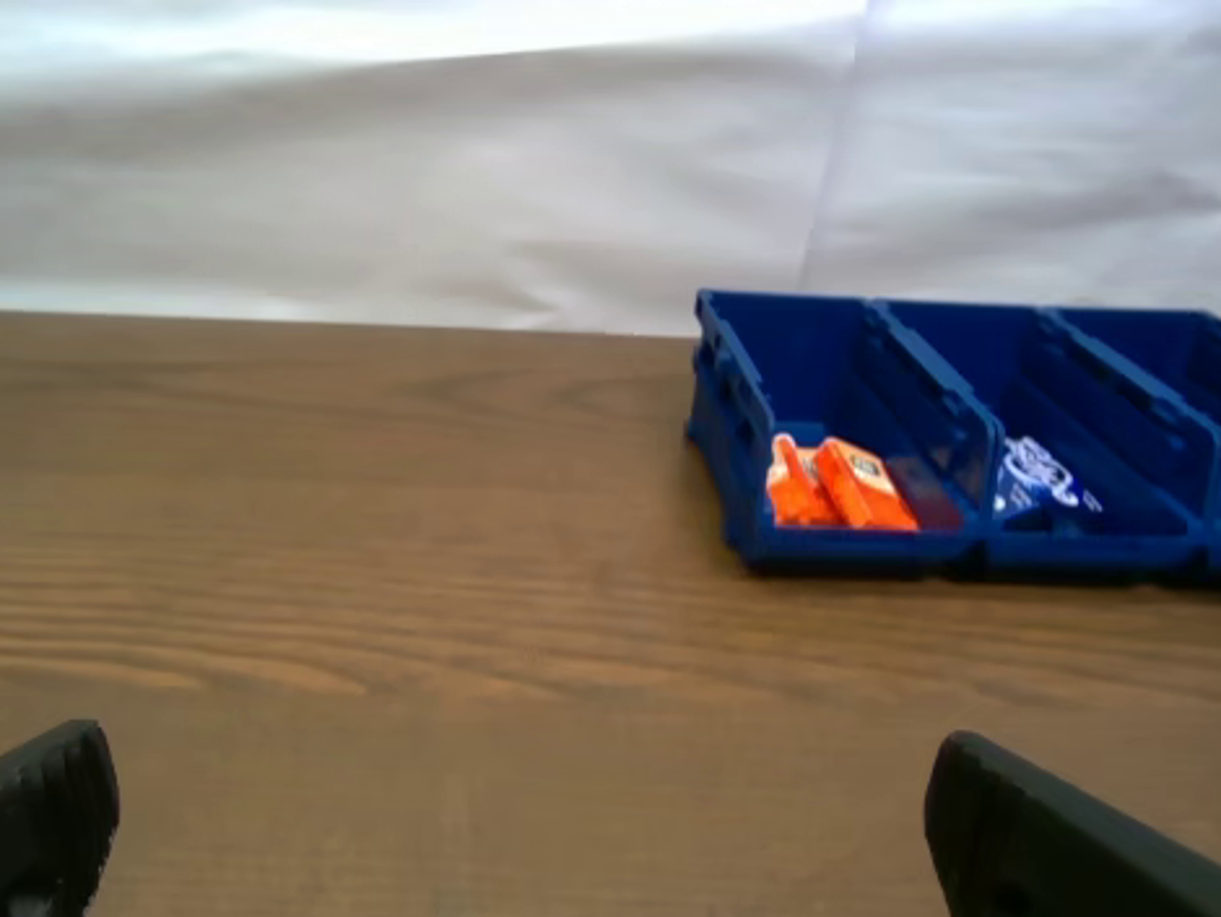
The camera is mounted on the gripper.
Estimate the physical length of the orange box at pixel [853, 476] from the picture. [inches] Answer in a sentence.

Physically, the orange box at pixel [853, 476] is about 1.9 inches in length.

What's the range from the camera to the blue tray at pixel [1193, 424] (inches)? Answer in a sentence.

The blue tray at pixel [1193, 424] has a depth from the camera of 14.1 inches.

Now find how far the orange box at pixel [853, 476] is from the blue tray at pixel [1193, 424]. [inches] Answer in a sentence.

The distance of the blue tray at pixel [1193, 424] from the orange box at pixel [853, 476] is about 5.5 inches.

